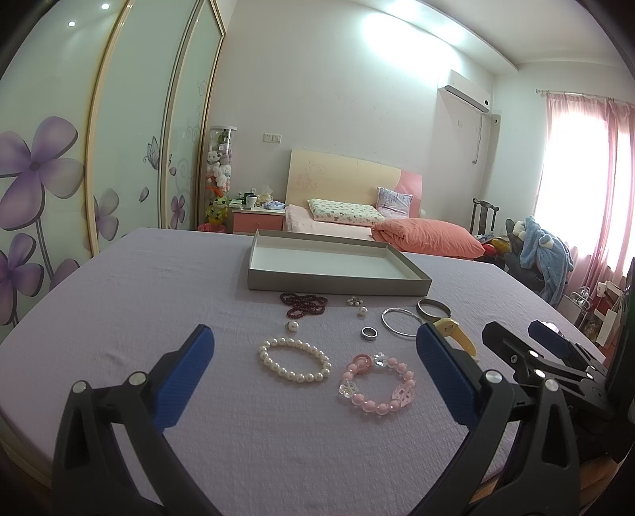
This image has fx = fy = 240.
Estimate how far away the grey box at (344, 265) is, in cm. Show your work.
Actual size ~ 34.6 cm
Opposite edges: (249, 259), (421, 270)
Size in the image = sqrt((421 - 249)**2 + (270 - 259)**2) = 172 px
Depth = focal length * actual size / size in the image = 240 * 34.6 / 172 = 48.3 cm
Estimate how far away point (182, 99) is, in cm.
127.3
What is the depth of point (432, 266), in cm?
60.1
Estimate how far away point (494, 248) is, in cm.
206.6
